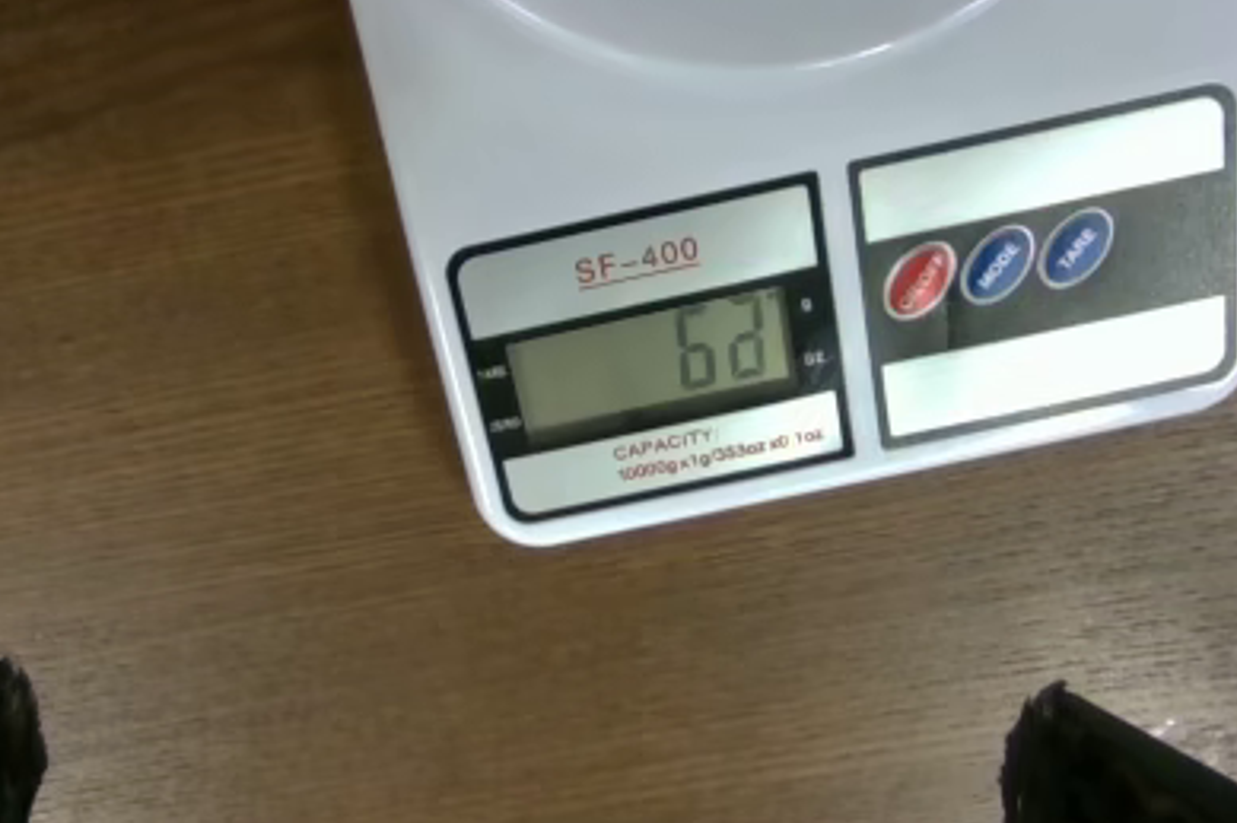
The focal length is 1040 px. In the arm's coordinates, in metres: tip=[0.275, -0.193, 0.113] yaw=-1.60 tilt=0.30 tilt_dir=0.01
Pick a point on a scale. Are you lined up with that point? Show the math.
Scale: pixel (828, 185)
Where the gripper would land: (547, 465)
Gap right in the picture ≈ 0.049 m
Gap up in the picture ≈ 0.053 m
Picture right, in the arm's axes = (cos(yaw), sin(yaw)) = (cos(-1.60), sin(-1.60)) = (-0.029, -1.000)
Picture up, in the arm's axes = (-sin(yaw), cos(yaw)) = (1.000, -0.029)
Move = gap right × picture right + gap up × picture up = 0.049 × (-0.029, -1.000) + 0.053 × (1.000, -0.029) = (0.052, -0.051) m
Target = tip + move = (0.275, -0.193) + (0.052, -0.051) = (0.327, -0.244) m
Distance to move = √(0.052² + (-0.051)²) = 0.073 m
Lined up (within 0.02 m)? 0.073 ≥ 0.02, so no
